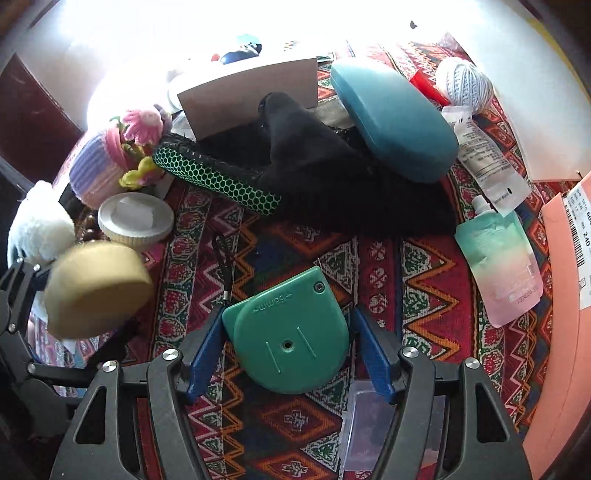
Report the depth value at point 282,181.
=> ~15.8 cm
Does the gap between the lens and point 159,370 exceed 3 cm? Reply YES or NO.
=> YES
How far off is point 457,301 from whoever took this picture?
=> ~13.2 cm
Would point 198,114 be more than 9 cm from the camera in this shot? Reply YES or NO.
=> YES
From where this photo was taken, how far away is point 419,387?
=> ~5.0 cm
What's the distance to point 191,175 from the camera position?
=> ~15.7 cm
